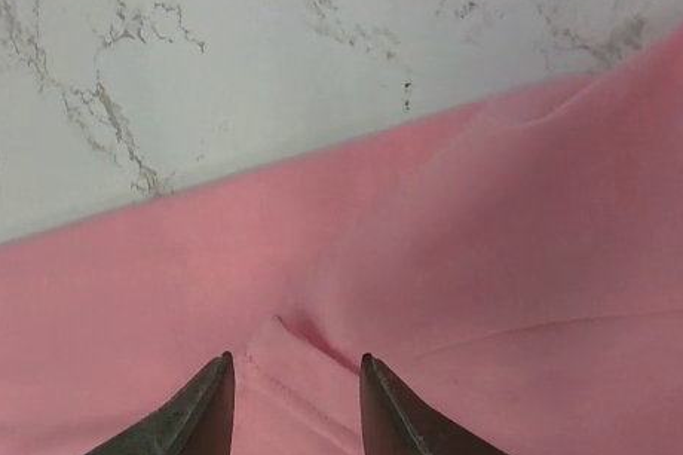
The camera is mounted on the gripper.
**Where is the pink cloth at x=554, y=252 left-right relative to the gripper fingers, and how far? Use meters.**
0.072 metres right

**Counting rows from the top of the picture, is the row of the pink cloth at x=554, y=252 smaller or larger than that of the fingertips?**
smaller

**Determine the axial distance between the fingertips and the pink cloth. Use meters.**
0.033 metres

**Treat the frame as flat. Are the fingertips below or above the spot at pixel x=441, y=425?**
above

